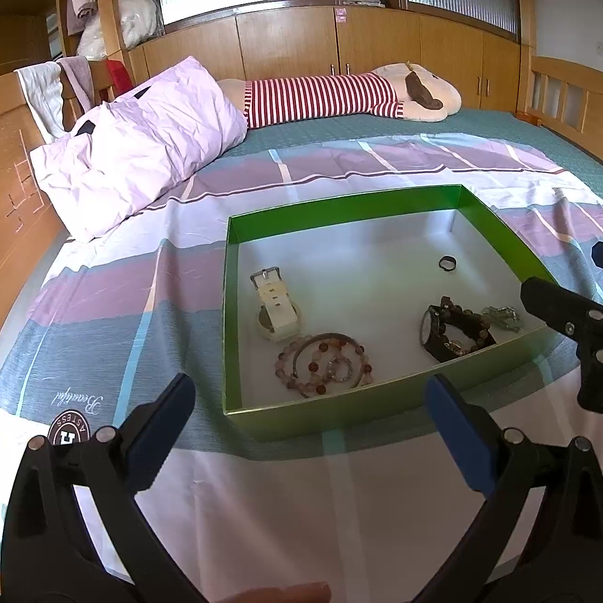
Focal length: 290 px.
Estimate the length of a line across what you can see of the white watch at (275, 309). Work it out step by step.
Actual size ≈ 6.0 cm
Edges: (259, 271), (287, 338)
Size in pixels = √((287 - 259)² + (338 - 271)²) = 73 px
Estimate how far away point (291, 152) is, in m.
0.584
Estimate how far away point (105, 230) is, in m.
0.439
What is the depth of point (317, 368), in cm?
22.4
